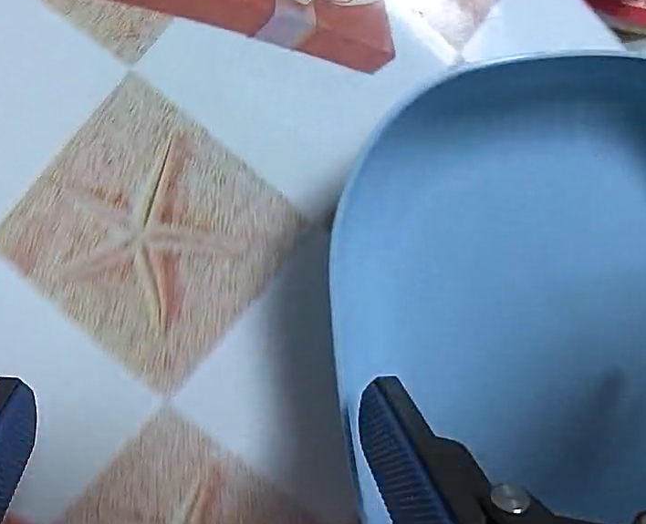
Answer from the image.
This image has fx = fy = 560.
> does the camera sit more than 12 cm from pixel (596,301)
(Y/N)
Y
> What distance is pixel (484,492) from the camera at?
8.0 cm
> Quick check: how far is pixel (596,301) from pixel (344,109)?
9.4 cm
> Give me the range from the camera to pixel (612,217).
15.5 cm
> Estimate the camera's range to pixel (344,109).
15.1 cm
